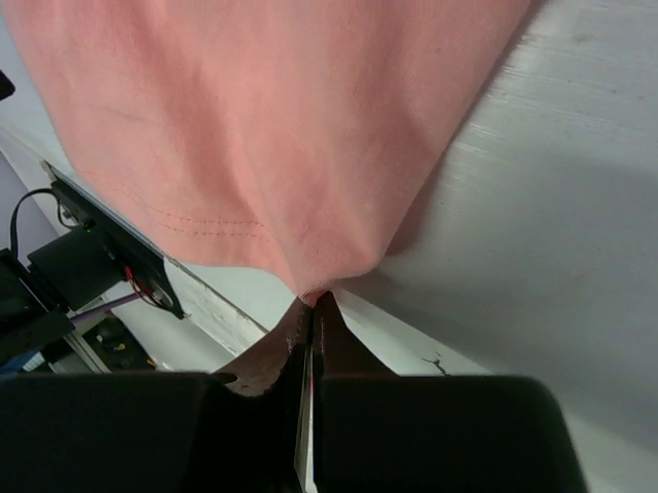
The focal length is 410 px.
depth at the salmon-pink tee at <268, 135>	10 centimetres
